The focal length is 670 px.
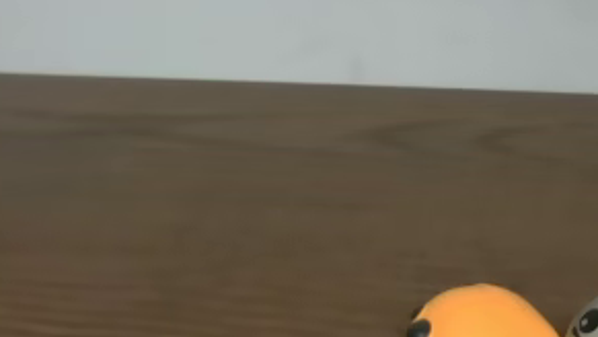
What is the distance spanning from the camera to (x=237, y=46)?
2.051ft

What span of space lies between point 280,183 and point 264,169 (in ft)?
0.080

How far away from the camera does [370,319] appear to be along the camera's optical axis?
350mm

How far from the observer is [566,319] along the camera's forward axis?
13.27 inches

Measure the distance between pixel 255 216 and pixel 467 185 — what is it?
0.147 m

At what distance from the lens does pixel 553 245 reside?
39.3 cm

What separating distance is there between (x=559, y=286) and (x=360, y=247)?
120 millimetres

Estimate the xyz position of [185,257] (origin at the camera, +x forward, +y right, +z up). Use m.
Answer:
(0.408, -0.065, -0.053)

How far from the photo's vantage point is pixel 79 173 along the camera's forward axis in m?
0.502

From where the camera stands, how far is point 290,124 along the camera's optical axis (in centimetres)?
55.6

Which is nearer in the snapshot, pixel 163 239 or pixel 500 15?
pixel 163 239

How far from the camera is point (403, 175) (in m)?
0.474

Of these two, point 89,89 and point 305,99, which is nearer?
point 305,99

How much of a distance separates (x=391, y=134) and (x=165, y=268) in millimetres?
217

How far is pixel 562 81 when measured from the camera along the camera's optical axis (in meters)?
0.587

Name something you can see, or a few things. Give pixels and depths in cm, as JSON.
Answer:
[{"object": "dark brown wooden table", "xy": [151, 231], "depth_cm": 43.4}]

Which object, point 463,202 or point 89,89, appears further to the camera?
point 89,89

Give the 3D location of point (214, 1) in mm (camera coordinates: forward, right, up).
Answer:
(607, -71, 146)
